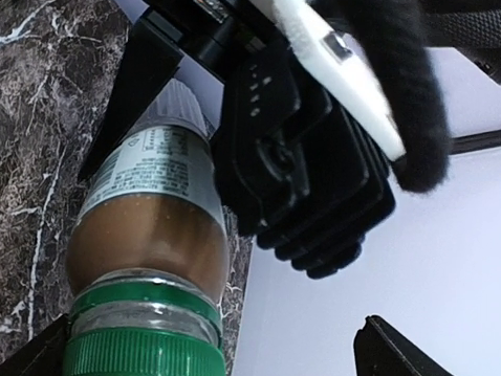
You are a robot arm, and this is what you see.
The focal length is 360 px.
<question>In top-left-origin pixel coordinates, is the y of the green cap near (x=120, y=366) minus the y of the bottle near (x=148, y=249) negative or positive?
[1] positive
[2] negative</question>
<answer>[1] positive</answer>
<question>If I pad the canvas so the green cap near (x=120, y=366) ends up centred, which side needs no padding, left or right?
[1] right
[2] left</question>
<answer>[1] right</answer>
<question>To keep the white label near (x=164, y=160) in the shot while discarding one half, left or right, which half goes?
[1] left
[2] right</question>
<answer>[2] right</answer>
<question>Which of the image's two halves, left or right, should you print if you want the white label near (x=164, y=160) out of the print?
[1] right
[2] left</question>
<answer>[1] right</answer>
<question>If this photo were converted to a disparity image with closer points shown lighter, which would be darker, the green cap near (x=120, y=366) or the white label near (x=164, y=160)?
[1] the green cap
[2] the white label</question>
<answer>[2] the white label</answer>
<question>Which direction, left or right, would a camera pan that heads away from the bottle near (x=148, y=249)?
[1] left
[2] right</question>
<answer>[2] right</answer>
